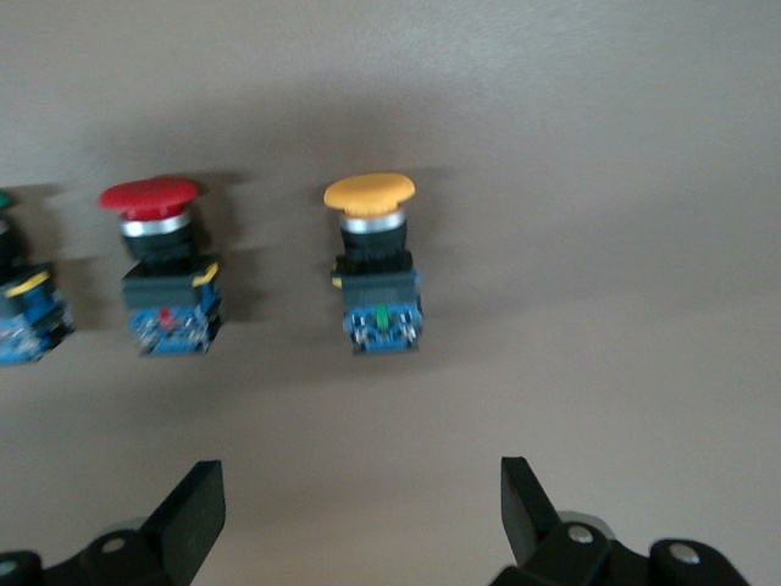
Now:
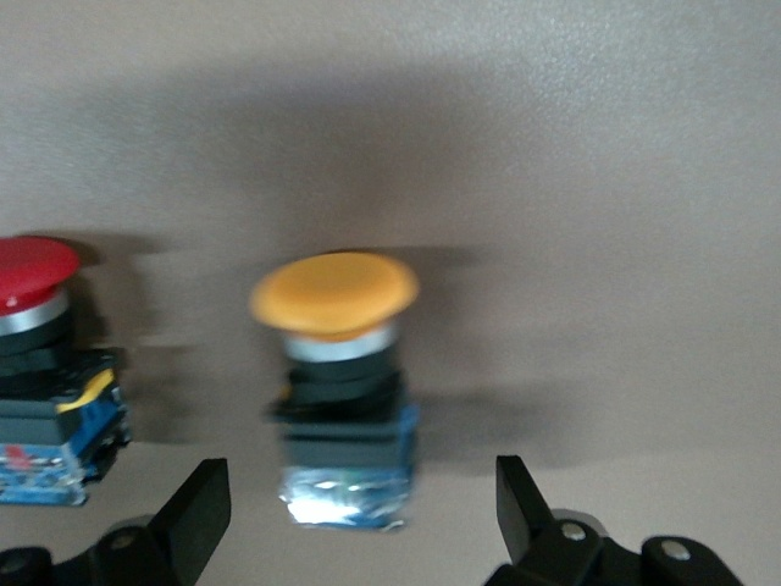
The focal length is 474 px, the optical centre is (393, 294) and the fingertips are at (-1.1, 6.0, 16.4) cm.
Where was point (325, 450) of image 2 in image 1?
[367, 293]
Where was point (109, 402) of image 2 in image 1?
[211, 291]
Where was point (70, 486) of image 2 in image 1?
[199, 338]
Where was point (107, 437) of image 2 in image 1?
[213, 315]
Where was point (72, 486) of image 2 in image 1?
[200, 338]
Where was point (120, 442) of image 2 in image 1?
[218, 321]
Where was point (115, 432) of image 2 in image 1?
[216, 313]
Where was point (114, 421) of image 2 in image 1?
[215, 305]
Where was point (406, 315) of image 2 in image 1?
[411, 213]
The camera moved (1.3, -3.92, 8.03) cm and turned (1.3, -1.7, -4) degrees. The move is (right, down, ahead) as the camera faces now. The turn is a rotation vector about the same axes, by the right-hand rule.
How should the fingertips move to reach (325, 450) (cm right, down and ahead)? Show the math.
In image 1: (367, 293)
Lens distortion: small
With the camera's turn undone = (367, 293) rotated by (-1.3, 1.7, 4) degrees = (381, 302)
Shift in y = 302 - 450 = -148 px
Pixels from centre = 302 - 294 = 8 px
Depth = (focal length · move down - pixels from centre · move ahead) / shift = (474 · (-3.92) - 8 · 8.03) / (-148) = (-1858.08 - 64.24) / (-148) = -1922.32 / (-148) = 13.0 cm
Right of the camera = (x - centre x) · depth / focal length = (325 - 393) · 13.0 / 474 = -1.9 cm
Down from the camera = (y - centre y) · depth / focal length = (450 - 294) · 13.0 / 474 = 4.3 cm
From the fingertips = (right, down, depth) - fingertips = (-1.9, 4.3, 13.0) - (-1.1, 6.0, 16.4) = (-0.8, -1.7, -3.4) cm
Would the fingertips close on that exact spot? no
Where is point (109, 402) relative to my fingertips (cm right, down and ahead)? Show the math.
In image 1: (211, 291)
Lens distortion: small
With the camera's turn undone = (211, 291) rotated by (-1.3, 1.7, 4) degrees = (227, 290)
Shift in x = 227 - 109 = 118 px
Pixels from centre = 227 - 393 = -166 px
Depth = (focal length · move right - pixels from centre · move ahead) / shift = (474 · 1.3 - (-166) · 8.03) / 118 = (616.2 - (-1332.98)) / 118 = 1949.18 / 118 = 16.5 cm
Right of the camera = (x - centre x) · depth / focal length = (109 - 393) · 16.5 / 474 = -9.9 cm
Down from the camera = (y - centre y) · depth / focal length = (402 - 294) · 16.5 / 474 = 3.8 cm
From the fingertips = (right, down, depth) - fingertips = (-9.9, 3.8, 16.5) - (-1.1, 6.0, 16.4) = (-8.8, -2.2, 0.1) cm
Would the fingertips close on that exact spot? no
